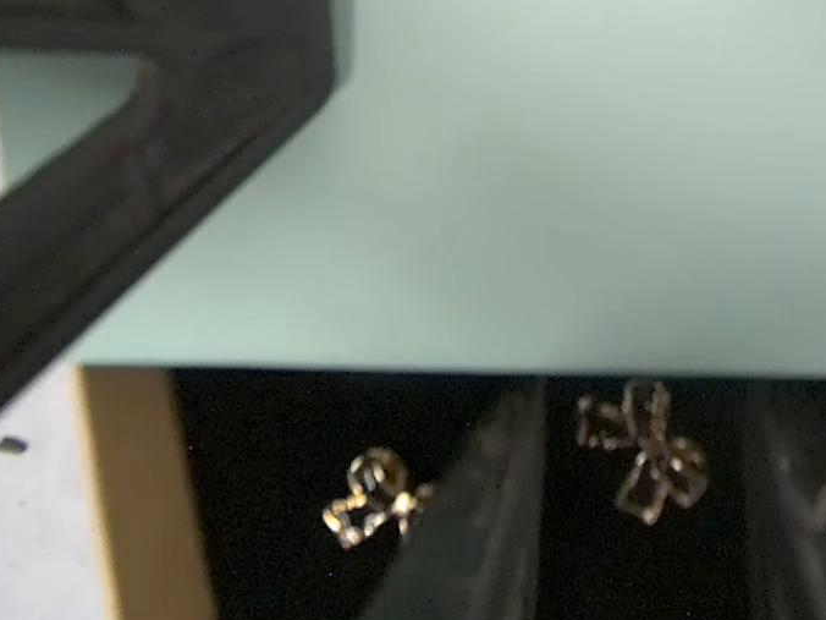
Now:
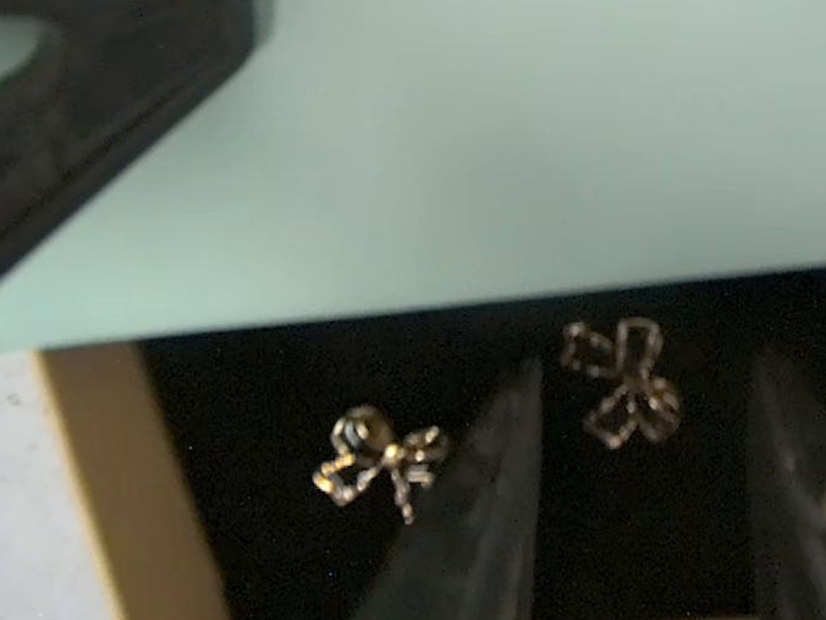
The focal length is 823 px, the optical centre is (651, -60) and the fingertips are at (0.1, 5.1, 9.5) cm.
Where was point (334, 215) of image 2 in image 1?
[398, 267]
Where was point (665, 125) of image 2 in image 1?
[735, 204]
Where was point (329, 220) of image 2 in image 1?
[393, 272]
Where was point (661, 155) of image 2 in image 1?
[732, 235]
